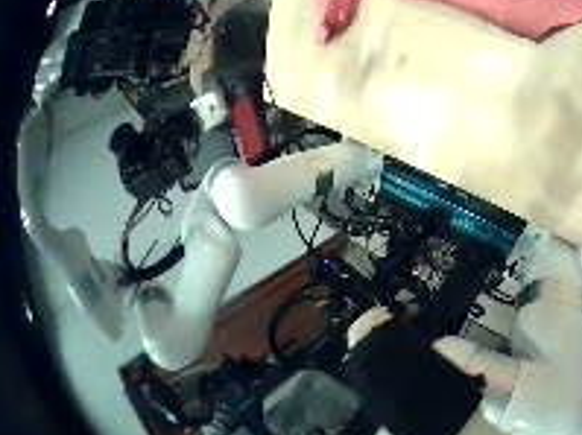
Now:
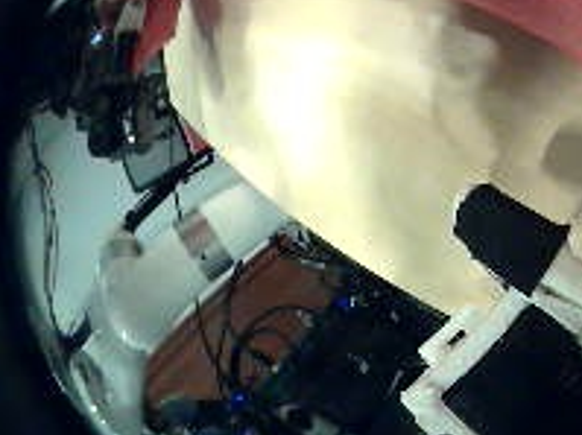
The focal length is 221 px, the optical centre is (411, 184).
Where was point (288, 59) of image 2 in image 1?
[411, 62]
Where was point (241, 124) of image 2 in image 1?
[363, 98]
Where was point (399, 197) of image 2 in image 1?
[459, 116]
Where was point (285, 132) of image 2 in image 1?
[400, 97]
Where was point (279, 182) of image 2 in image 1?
[384, 129]
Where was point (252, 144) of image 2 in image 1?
[369, 109]
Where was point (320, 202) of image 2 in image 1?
[413, 133]
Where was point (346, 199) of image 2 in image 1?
[431, 126]
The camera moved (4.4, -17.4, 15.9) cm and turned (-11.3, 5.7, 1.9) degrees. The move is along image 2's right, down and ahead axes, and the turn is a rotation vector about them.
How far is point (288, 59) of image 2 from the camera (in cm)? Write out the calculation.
In image 1: (411, 62)
Lens distortion: too large to triangulate
Depth: about 12.4 cm
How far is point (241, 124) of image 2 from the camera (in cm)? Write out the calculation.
In image 1: (363, 98)
Lens distortion: too large to triangulate
Depth: about 19.5 cm
